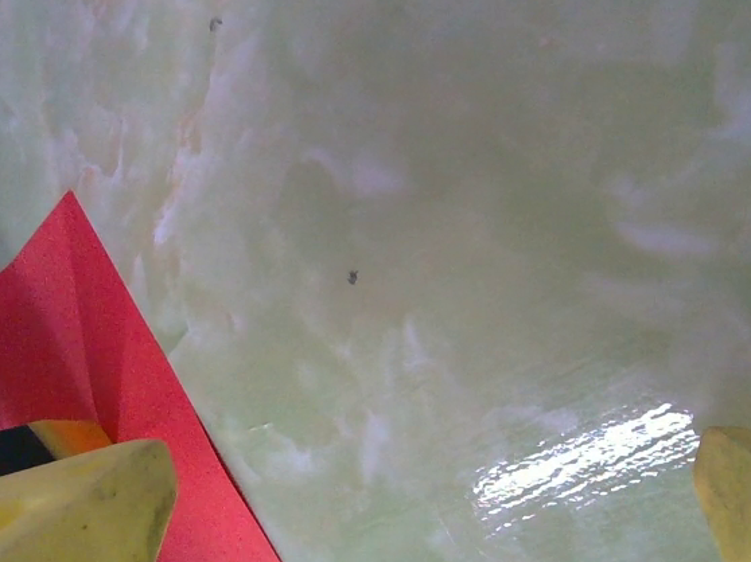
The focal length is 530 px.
Say whether the red paper seen at (x=74, y=351) is less than 40 cm from the pincer tips. True or false? Answer: true
